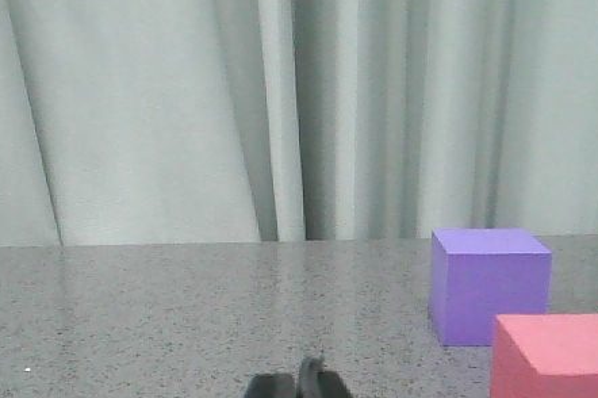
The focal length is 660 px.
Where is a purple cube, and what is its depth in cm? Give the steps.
Location: (489, 272)
Edges: (432, 286), (548, 286)
Size in the image = 548 − 432 = 116 px
Real size ≈ 7.0 cm
Distance = focal length × real size ÷ size in the image = 660 × 7.0 ÷ 116 = 39.8 cm
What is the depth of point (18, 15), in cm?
61.5
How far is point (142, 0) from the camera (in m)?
0.60
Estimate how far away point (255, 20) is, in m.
0.63
